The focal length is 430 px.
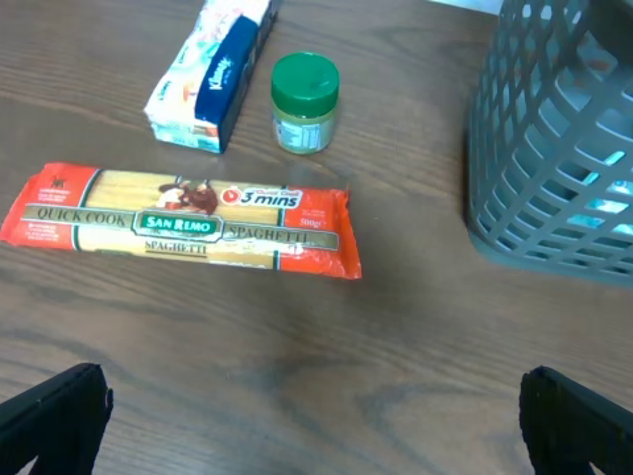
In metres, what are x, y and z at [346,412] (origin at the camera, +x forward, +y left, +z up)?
(0.346, -0.024, -0.141)

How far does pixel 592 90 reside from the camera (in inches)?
8.88

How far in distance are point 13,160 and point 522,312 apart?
0.53 metres

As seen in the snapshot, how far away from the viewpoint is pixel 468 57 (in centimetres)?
56.4

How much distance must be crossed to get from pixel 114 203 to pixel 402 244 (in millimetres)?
274

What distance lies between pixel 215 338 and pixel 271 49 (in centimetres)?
37.3

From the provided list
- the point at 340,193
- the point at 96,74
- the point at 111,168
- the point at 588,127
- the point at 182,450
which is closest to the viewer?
the point at 588,127

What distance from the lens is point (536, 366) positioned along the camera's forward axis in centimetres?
37.5

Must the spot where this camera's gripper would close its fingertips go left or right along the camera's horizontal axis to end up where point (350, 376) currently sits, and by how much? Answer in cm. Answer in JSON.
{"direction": "right", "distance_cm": 3.0}

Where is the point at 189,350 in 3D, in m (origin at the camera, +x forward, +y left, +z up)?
(0.360, 0.107, -0.095)

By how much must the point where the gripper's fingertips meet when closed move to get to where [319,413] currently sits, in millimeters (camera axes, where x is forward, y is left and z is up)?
(248, -4, -108)

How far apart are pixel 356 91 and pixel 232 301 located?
29.7cm

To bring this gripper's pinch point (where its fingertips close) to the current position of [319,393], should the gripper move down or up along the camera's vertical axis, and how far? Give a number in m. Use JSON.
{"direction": "down", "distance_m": 0.094}

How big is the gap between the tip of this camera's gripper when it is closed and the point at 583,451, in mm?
53

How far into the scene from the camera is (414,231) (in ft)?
1.41

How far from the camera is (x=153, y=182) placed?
405 millimetres

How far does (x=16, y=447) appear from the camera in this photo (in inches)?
2.69

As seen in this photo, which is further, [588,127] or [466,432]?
[466,432]

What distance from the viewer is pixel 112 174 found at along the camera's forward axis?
41.0 centimetres

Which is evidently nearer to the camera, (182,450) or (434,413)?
(182,450)

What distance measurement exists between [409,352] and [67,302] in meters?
0.30

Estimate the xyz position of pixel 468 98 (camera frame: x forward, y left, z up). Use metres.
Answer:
(0.527, -0.188, 0.172)

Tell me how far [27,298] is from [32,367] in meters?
0.06

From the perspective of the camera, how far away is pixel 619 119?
0.23 m

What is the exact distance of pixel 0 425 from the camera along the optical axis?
65 millimetres

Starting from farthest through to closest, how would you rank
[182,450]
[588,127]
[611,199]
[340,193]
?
[340,193] > [182,450] > [611,199] > [588,127]

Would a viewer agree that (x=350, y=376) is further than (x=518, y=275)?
No
